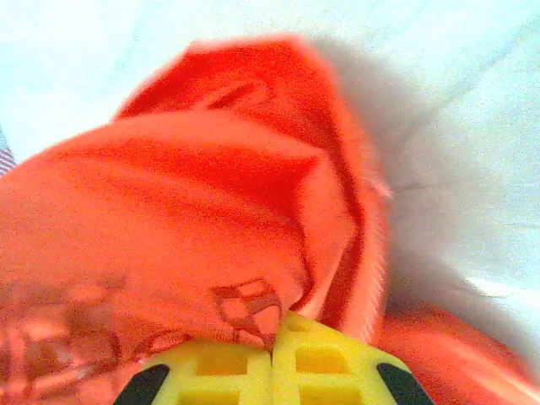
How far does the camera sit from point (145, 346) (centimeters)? Roughly 7.4 centimeters.
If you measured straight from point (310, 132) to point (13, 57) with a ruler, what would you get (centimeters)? Roughly 42.7 centimeters.
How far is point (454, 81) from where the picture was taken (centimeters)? Roughly 11.7 centimeters.
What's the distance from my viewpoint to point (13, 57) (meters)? Roughly 0.390 meters.
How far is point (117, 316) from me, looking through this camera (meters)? Roughly 0.074 meters.
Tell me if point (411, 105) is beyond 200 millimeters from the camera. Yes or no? No.
